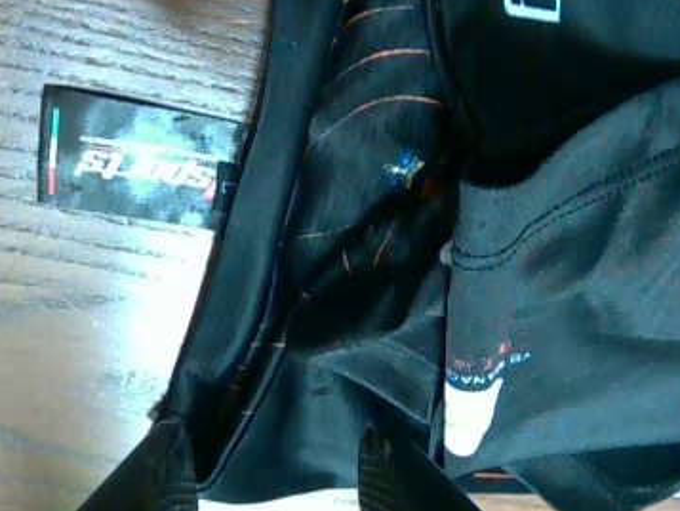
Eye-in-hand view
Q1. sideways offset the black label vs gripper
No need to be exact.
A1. Left 32 millimetres.

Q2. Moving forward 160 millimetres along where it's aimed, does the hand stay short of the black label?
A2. No.

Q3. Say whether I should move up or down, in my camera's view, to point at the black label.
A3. Up.

